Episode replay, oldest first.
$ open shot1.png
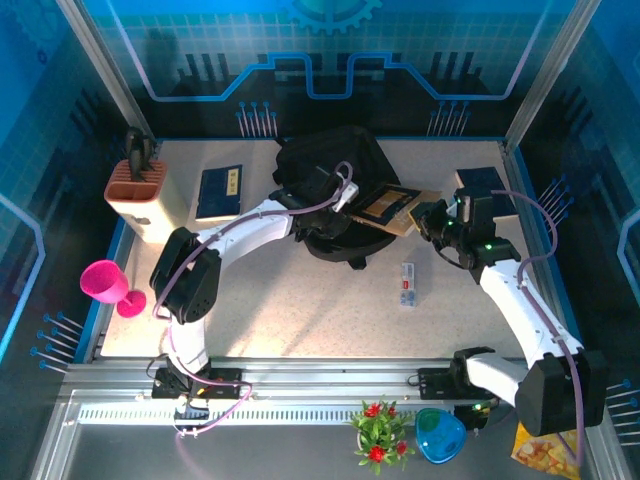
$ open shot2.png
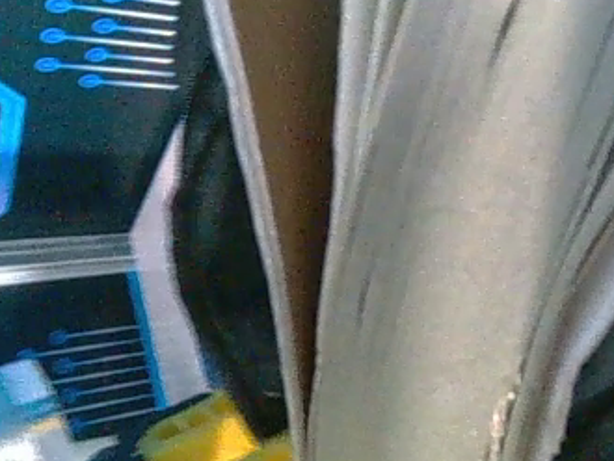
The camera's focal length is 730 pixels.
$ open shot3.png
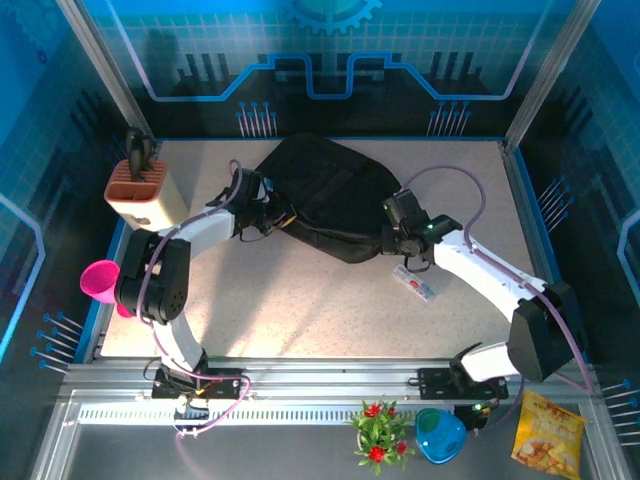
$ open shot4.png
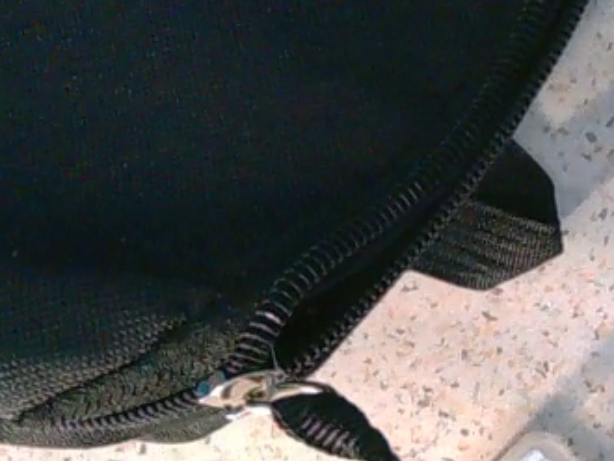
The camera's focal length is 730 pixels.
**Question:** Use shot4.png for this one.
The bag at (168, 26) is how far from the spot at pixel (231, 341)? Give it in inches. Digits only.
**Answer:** 3.1

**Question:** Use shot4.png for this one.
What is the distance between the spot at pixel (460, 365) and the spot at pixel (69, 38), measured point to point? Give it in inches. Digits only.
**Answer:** 5.1

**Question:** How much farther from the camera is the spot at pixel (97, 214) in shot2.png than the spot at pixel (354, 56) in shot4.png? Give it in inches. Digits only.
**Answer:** 30.2

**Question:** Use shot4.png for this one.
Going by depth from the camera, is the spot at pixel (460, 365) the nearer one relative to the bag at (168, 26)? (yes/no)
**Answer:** no

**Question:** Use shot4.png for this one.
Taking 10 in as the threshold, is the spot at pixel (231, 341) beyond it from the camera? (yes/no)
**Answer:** no

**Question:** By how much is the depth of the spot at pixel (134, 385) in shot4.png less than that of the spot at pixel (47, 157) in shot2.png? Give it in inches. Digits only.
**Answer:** 27.0

